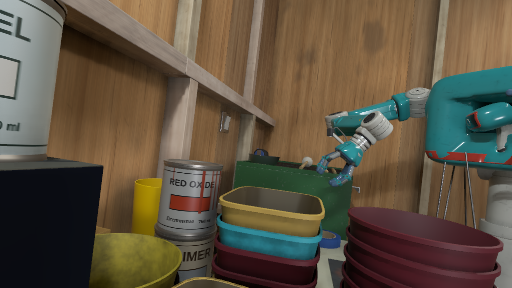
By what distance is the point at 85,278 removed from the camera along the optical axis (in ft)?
0.670

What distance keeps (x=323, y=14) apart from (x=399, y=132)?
36.41 inches

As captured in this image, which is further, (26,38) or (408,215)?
(408,215)

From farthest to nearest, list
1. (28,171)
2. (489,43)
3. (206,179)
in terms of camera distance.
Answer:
(489,43), (206,179), (28,171)

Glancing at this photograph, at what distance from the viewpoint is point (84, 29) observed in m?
0.434

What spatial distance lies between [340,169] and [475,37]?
109.7 cm

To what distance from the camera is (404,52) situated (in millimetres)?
1622

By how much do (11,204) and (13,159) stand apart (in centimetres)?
3.8

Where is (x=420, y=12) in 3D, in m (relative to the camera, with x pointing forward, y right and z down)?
(1.609, 1.016, -0.812)

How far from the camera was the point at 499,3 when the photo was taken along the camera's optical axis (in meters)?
1.505

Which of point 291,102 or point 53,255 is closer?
point 53,255

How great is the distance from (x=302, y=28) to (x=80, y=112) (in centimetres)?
164.7

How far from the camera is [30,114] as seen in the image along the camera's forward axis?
17.9 centimetres

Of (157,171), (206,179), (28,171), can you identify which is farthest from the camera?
(157,171)

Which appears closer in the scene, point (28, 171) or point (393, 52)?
point (28, 171)

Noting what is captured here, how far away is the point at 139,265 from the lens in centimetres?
39.9

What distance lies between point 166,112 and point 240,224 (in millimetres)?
471

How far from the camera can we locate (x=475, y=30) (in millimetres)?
1529

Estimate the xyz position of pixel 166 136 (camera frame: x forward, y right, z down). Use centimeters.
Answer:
(69.3, -23.8, -2.0)

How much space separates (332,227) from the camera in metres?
0.972

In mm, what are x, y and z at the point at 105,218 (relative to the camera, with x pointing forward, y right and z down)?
(546, -315, 156)

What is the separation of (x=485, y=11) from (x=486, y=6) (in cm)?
3.0

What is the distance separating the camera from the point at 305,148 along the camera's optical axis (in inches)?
68.93
